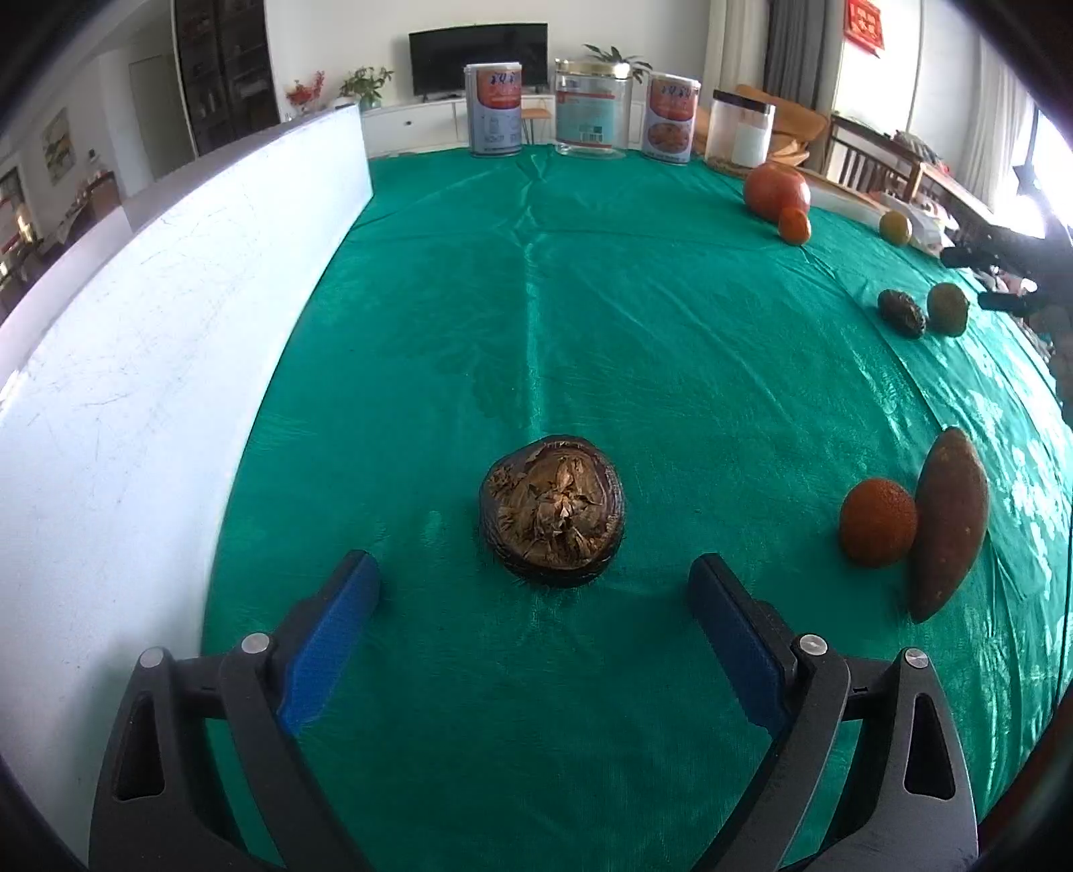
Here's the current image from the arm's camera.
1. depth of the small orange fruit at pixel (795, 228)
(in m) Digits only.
0.26
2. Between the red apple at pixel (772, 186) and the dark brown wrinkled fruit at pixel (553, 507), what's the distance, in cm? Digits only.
37
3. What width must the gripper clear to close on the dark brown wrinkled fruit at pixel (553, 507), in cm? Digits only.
4
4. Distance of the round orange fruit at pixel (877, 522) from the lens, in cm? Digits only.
10
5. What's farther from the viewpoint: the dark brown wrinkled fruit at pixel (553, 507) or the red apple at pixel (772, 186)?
red apple
